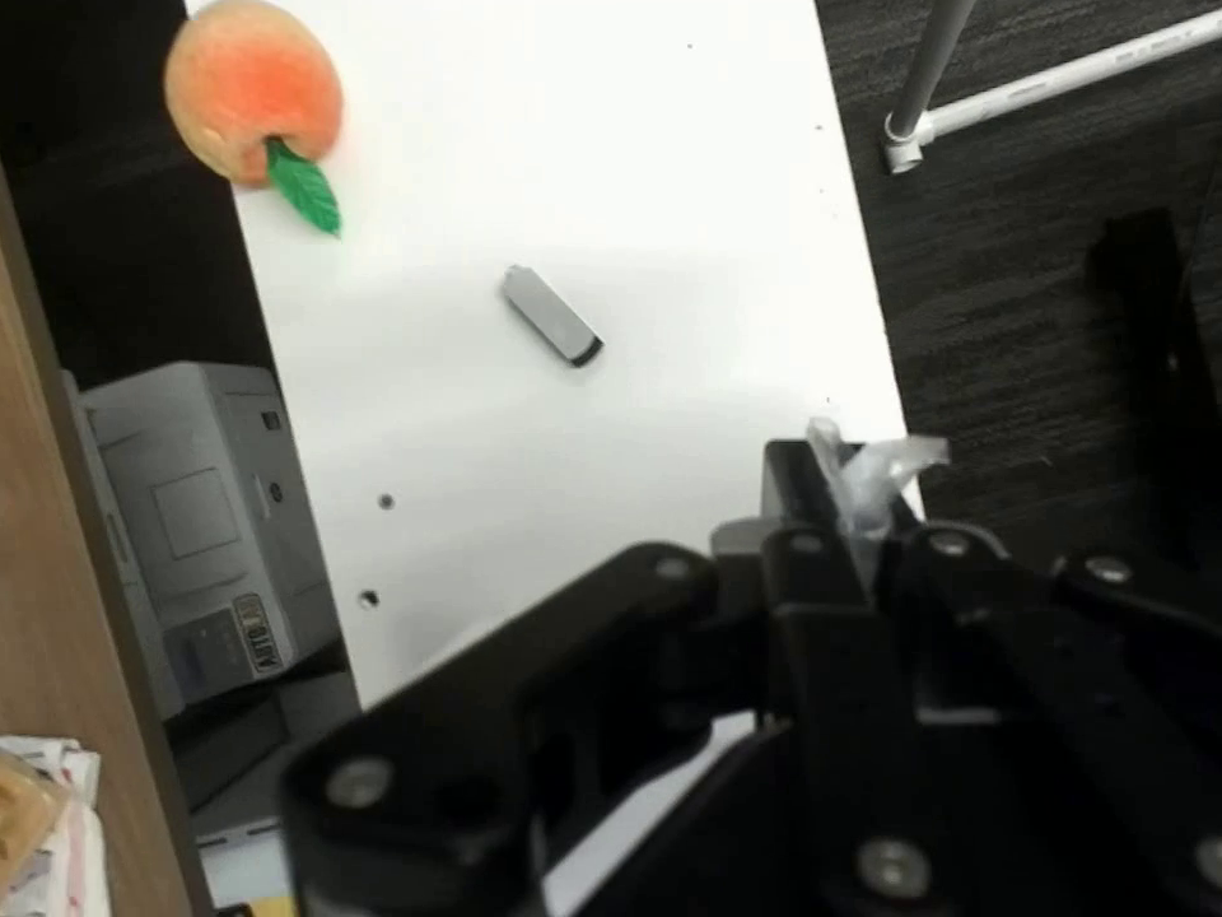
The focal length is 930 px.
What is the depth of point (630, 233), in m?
0.450
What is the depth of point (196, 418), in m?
1.094
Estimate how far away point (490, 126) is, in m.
0.452
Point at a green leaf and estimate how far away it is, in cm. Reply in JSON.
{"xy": [298, 180], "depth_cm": 42.9}
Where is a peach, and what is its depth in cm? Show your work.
Pixel: (253, 87)
Edges: (176, 125), (324, 51)
Span in pixels = √((324 - 176)² + (125 - 51)²) = 165 px
Real span ≈ 7.1 cm
Distance from the camera = focal length · real span / span in pixels = 930 · 7.1 / 165 = 40.0 cm
